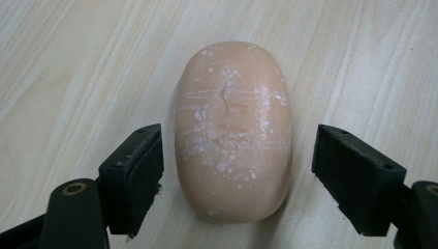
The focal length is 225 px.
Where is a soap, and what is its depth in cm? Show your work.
Pixel: (234, 129)
Edge pixels: (232, 42), (232, 221)
Size in pixels = 221 - 42 = 179 px
Physical size ≈ 8.9 cm
Distance = focal length · physical size / size in pixels = 225 · 8.9 / 179 = 11.2 cm
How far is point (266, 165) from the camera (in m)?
0.100
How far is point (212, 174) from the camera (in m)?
0.100
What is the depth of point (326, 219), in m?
0.118
